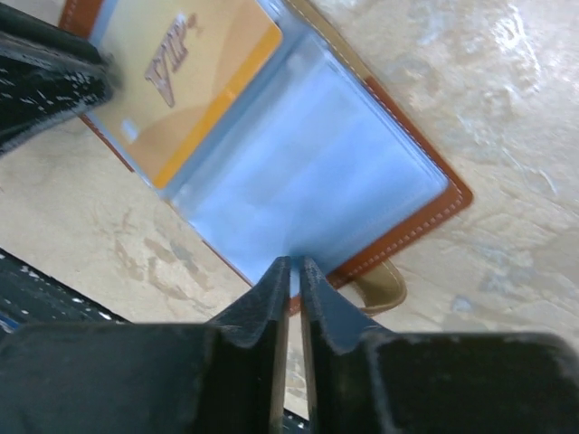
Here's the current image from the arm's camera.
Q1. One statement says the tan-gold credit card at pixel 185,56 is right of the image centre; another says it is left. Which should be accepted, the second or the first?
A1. the second

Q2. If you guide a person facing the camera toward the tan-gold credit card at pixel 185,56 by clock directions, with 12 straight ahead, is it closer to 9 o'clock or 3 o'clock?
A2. 3 o'clock

